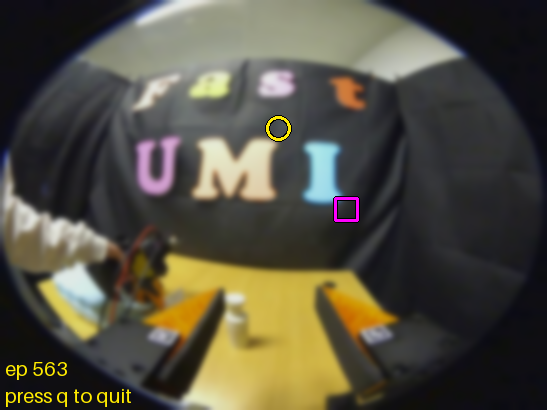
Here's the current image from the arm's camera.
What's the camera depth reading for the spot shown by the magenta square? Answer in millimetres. about 774 millimeters
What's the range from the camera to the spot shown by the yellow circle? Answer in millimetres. about 812 millimeters
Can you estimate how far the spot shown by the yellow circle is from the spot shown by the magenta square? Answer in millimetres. about 536 millimeters
